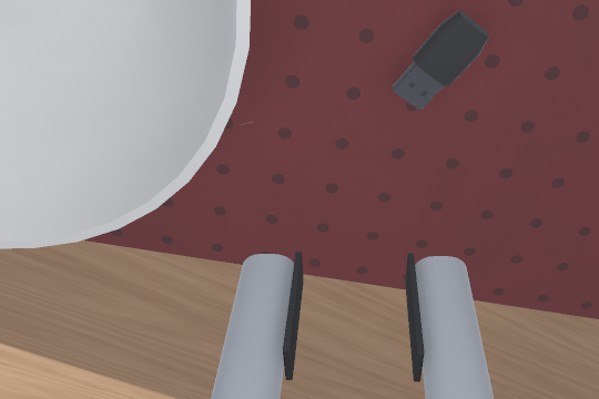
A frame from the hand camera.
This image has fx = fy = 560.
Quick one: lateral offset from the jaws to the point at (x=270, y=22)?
Left: 2.7 centimeters.
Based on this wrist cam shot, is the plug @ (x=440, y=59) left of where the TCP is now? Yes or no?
No.
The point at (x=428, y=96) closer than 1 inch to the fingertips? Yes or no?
No.
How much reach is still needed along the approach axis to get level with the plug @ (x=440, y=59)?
Approx. 7.4 centimeters.
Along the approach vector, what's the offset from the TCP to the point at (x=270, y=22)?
Approx. 8.1 centimeters.
